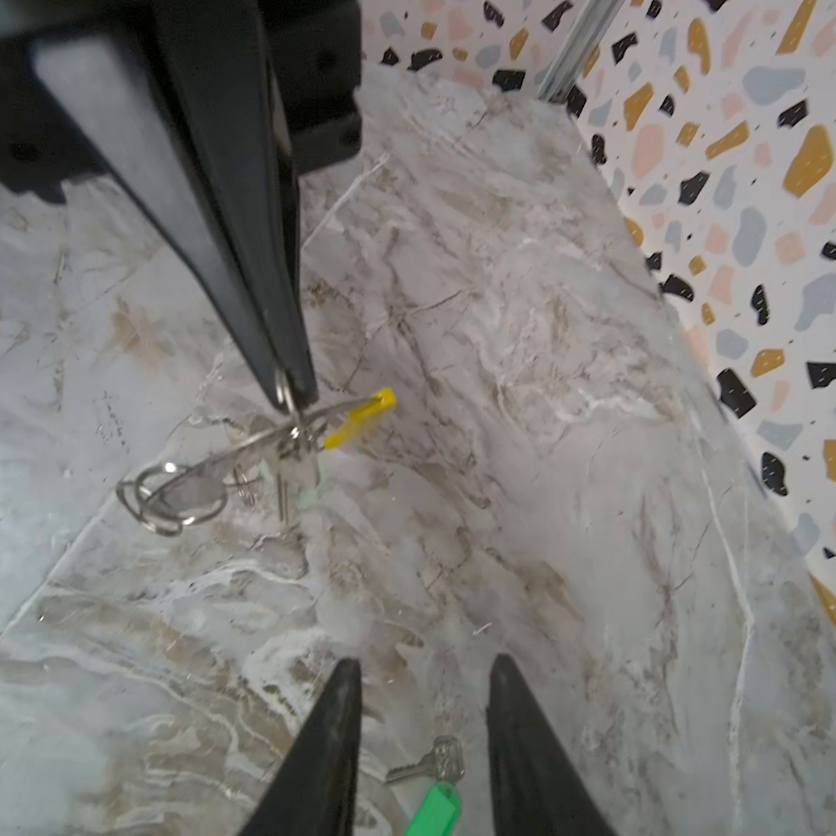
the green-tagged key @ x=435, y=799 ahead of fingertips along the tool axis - 0.095 metres
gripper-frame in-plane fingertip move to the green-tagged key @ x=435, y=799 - right: 0.008 metres / down: 0.241 metres
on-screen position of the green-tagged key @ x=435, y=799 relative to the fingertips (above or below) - below
